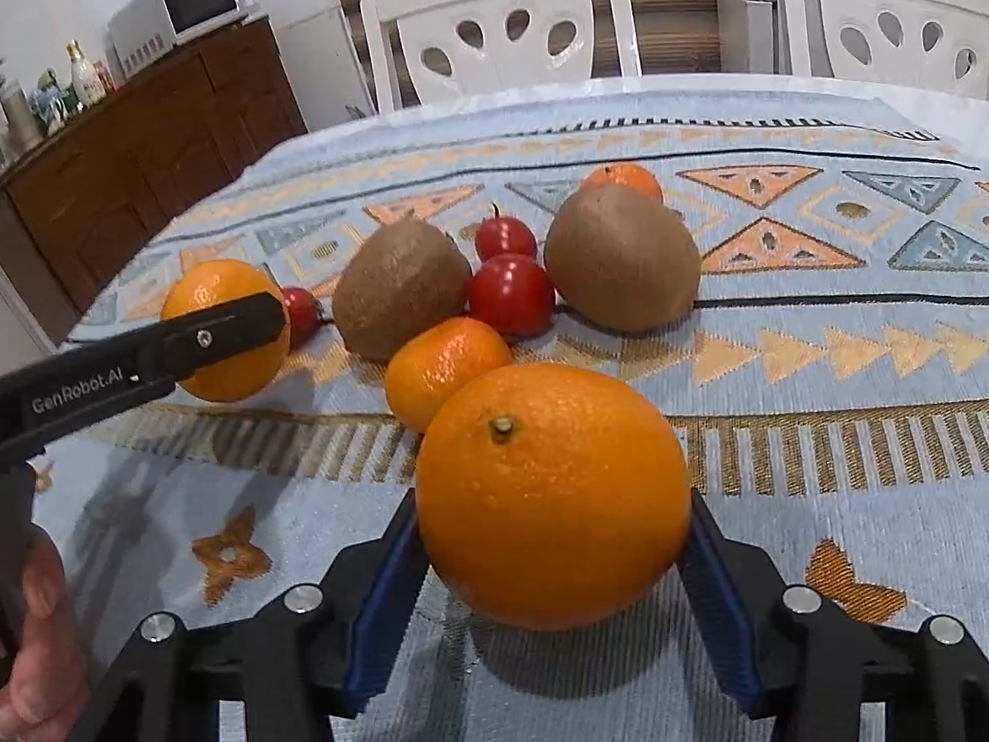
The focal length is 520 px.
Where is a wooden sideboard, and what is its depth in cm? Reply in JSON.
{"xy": [158, 126], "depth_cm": 98.5}
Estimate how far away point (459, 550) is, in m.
0.088
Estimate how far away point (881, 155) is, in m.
0.262
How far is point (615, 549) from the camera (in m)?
0.085
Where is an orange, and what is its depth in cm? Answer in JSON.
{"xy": [551, 481], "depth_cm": 8.4}
